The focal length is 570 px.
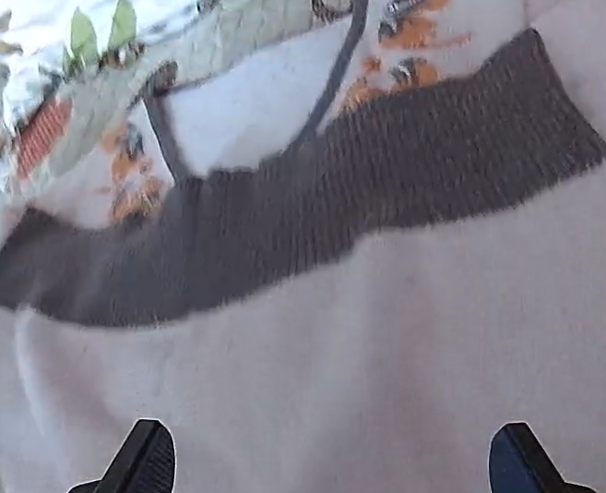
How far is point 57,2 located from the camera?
0.46 meters

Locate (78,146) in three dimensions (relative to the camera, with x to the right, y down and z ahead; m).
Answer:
(-0.192, -0.087, 0.454)

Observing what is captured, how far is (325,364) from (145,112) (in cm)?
27.4

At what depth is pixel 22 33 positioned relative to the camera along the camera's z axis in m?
0.50

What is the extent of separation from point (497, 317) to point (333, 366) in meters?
0.06

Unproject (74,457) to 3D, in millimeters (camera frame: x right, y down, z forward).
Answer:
(-110, 99, 241)

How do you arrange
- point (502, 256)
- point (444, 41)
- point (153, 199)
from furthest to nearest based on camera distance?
point (153, 199), point (444, 41), point (502, 256)

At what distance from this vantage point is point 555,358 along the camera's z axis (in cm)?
16.3

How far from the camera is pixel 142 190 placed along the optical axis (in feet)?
1.18

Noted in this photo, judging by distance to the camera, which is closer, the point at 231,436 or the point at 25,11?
the point at 231,436

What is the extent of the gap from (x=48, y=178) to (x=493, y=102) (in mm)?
389

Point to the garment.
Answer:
(386, 365)

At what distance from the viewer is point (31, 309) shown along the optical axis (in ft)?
1.01

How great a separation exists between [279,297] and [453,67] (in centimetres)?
13.5

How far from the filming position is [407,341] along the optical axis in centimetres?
19.1

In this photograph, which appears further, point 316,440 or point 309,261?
point 309,261

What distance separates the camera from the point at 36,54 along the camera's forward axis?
50.3 centimetres

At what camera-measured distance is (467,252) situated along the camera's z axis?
19.3 centimetres
